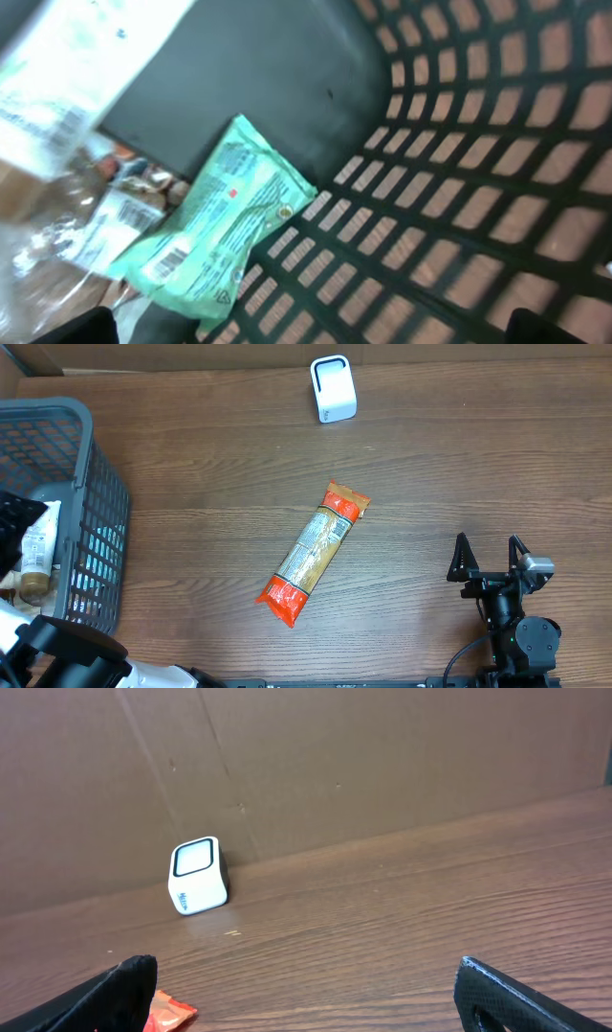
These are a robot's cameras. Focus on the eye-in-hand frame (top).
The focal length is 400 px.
Question: What direction, left or right, puts the gripper in line with the green barcoded packet seen at (x=223, y=217)?
Answer: Left

